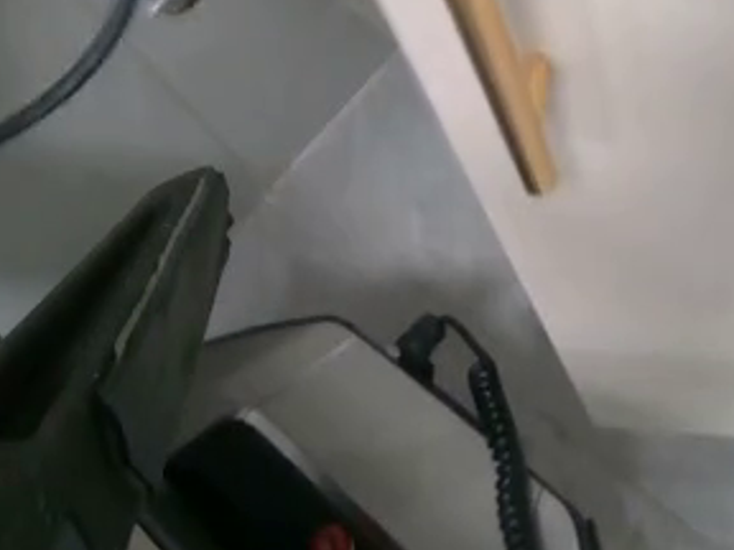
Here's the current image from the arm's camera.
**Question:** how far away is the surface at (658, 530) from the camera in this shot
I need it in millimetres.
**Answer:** approximately 696 millimetres

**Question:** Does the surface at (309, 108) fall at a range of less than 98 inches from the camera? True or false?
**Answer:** true

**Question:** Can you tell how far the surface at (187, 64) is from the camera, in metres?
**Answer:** approximately 0.871 metres

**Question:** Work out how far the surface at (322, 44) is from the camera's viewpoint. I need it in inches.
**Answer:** approximately 37.8 inches

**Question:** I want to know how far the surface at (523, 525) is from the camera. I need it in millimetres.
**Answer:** approximately 719 millimetres

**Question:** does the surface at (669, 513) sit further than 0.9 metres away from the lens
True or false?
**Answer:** false

